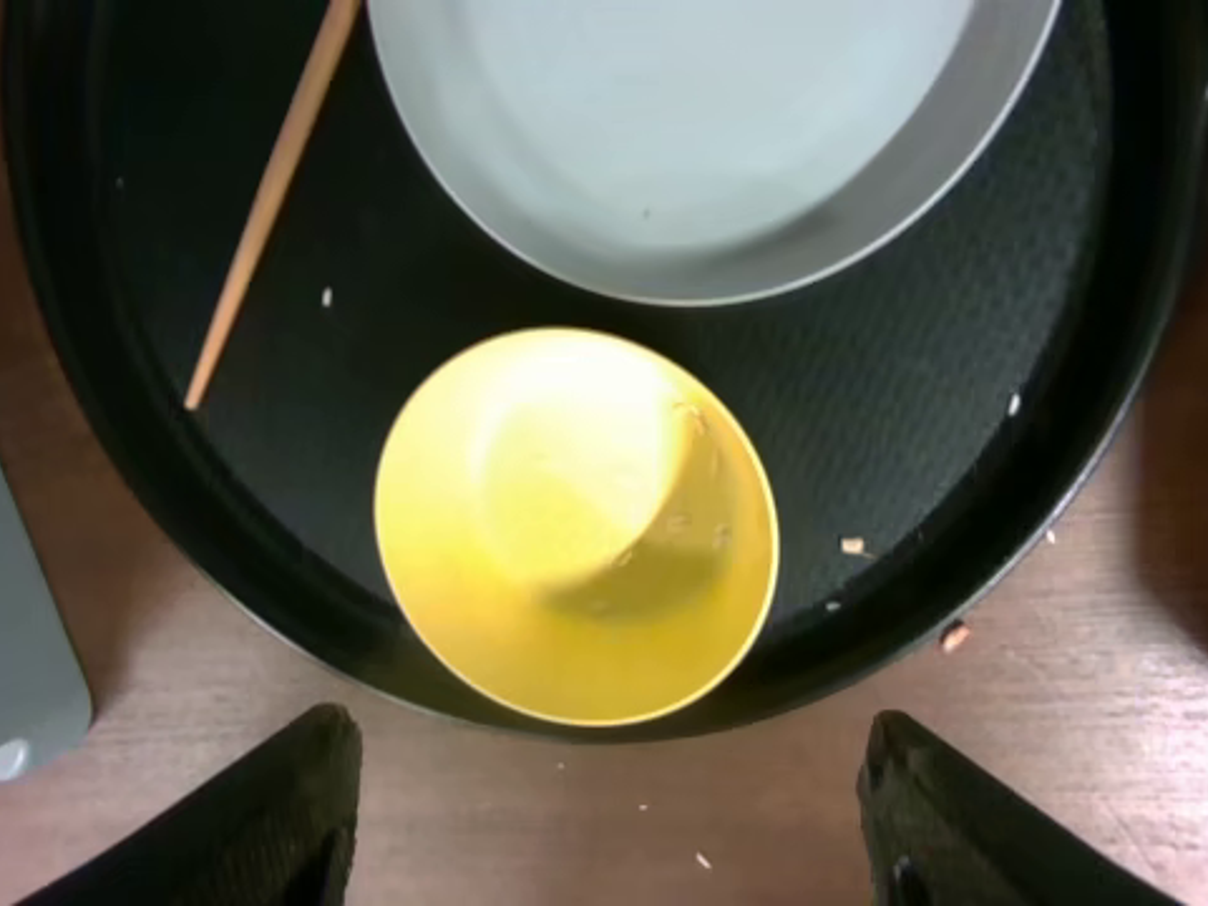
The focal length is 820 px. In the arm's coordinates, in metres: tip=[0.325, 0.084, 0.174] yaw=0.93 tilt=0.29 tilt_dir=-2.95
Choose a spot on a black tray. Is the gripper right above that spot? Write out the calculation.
Black tray: pixel (866, 368)
Going straight down, the gripper lands at: (722, 447)
Gap right in the image ≈ 0.042 m
Gap up in the image ≈ 0.022 m
Image right, in the arm's axes = (cos(yaw), sin(yaw)) = (cos(0.93), sin(0.93)) = (0.598, 0.802)
Image up, in the arm's axes = (-sin(yaw), cos(yaw)) = (-0.802, 0.598)
Move = gap right × image right + gap up × image up = 0.042 × (0.598, 0.802) + 0.022 × (-0.802, 0.598) = (0.007, 0.047) m
Target = tip + move = (0.325, 0.084) + (0.007, 0.047) = (0.332, 0.131) m
Length of the move = √(0.007² + 0.047²) = 0.048 m
Lined up (within 0.02 m)? 0.048 ≥ 0.02, so no
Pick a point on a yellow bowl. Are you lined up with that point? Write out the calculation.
Yellow bowl: pixel (580, 529)
Going straight down, the gripper lands at: (722, 447)
Gap right in the image ≈ -0.050 m
Gap up in the image ≈ -0.037 m
Image right, in the arm's axes = (cos(yaw), sin(yaw)) = (cos(0.93), sin(0.93)) = (0.598, 0.802)
Image up, in the arm's axes = (-sin(yaw), cos(yaw)) = (-0.802, 0.598)
Move = gap right × image right + gap up × image up = -0.050 × (0.598, 0.802) + (-0.037) × (-0.802, 0.598) = (0.000, -0.062) m
Target = tip + move = (0.325, 0.084) + (0.000, -0.062) = (0.325, 0.022) m
Length of the move = √(0.000² + (-0.062)²) = 0.062 m
Lined up (within 0.02 m)? 0.062 ≥ 0.02, so no
